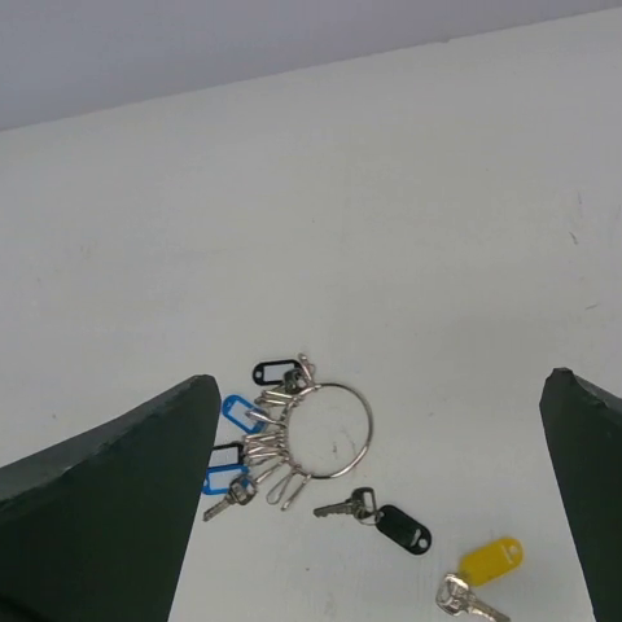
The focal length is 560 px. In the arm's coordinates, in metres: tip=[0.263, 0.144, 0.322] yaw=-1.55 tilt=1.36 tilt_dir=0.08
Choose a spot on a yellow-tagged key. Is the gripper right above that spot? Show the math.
Yellow-tagged key: pixel (494, 560)
Spot straight below the gripper: (493, 521)
Gap right in the picture ≈ -0.001 m
Gap up in the picture ≈ -0.026 m
Picture right, in the arm's axes = (cos(yaw), sin(yaw)) = (cos(-1.55), sin(-1.55)) = (0.021, -1.000)
Picture up, in the arm's axes = (-sin(yaw), cos(yaw)) = (1.000, 0.021)
Move = gap right · picture right + gap up · picture up = -0.001 · (0.021, -1.000) + (-0.026) · (1.000, 0.021) = (-0.026, 0.000) m
Goal = tip + move = (0.263, 0.144) + (-0.026, 0.000) = (0.237, 0.144) m
Length of the move = √((-0.026)² + 0.000²) = 0.026 m
Lined up (within 0.02 m)? 0.026 ≥ 0.02, so no
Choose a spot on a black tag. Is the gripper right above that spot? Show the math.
Black tag: pixel (399, 528)
Spot straight below the gripper: (493, 521)
Gap right in the picture ≈ -0.070 m
Gap up in the picture ≈ -0.003 m
Picture right, in the arm's axes = (cos(yaw), sin(yaw)) = (cos(-1.55), sin(-1.55)) = (0.021, -1.000)
Picture up, in the arm's axes = (-sin(yaw), cos(yaw)) = (1.000, 0.021)
Move = gap right · picture right + gap up · picture up = -0.070 · (0.021, -1.000) + (-0.003) · (1.000, 0.021) = (-0.004, 0.070) m
Goal = tip + move = (0.263, 0.144) + (-0.004, 0.070) = (0.259, 0.214) m
Length of the move = √((-0.004)² + 0.070²) = 0.070 m
Lined up (within 0.02 m)? 0.070 ≥ 0.02, so no
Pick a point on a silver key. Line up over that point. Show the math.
Silver key: pixel (456, 595)
Spot straight below the gripper: (493, 521)
Gap right in the picture ≈ -0.029 m
Gap up in the picture ≈ -0.048 m
Picture right, in the arm's axes = (cos(yaw), sin(yaw)) = (cos(-1.55), sin(-1.55)) = (0.021, -1.000)
Picture up, in the arm's axes = (-sin(yaw), cos(yaw)) = (1.000, 0.021)
Move = gap right · picture right + gap up · picture up = -0.029 · (0.021, -1.000) + (-0.048) · (1.000, 0.021) = (-0.049, 0.028) m
Goal = tip + move = (0.263, 0.144) + (-0.049, 0.028) = (0.214, 0.172) m
Length of the move = √((-0.049)² + 0.028²) = 0.056 m
Lined up before the move (within 0.02 m)? 0.056 ≥ 0.02, so no
